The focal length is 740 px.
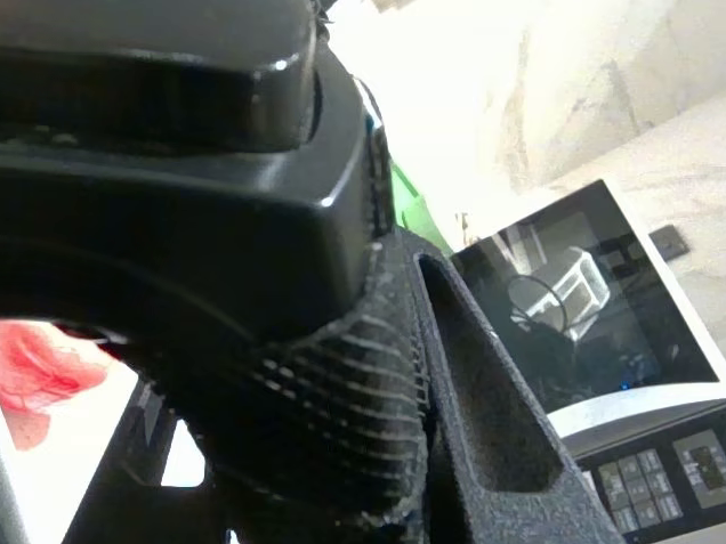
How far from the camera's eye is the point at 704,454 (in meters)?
0.599

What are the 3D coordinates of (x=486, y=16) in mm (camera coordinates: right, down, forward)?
(228, -485, 1454)

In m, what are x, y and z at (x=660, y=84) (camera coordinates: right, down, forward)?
(0.560, -0.358, 1.511)

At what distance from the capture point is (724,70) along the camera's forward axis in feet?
4.880

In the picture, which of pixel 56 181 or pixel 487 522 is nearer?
pixel 56 181

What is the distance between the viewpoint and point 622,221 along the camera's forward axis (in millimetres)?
856

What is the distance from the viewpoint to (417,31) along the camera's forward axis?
1.647 metres

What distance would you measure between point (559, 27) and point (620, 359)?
93.1 cm

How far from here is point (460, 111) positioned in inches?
60.88

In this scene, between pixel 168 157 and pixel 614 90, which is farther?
pixel 614 90

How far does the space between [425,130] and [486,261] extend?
0.663 meters

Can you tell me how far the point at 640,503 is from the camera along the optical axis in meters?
0.602

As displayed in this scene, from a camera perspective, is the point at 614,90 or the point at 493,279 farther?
the point at 614,90

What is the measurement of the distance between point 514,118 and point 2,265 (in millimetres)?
1567

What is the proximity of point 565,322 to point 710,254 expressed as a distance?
531 mm

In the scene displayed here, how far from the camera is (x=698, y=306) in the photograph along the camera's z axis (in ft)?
3.770

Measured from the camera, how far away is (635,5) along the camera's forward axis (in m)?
1.437

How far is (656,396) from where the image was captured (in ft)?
2.130

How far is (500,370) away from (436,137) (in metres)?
1.512

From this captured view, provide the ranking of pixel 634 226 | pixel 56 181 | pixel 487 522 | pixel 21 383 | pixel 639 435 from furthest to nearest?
pixel 634 226
pixel 639 435
pixel 21 383
pixel 487 522
pixel 56 181

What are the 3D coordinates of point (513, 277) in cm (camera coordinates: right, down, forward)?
(17.3, 0.7, 90.8)

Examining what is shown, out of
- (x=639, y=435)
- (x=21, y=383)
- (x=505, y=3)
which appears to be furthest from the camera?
(x=505, y=3)
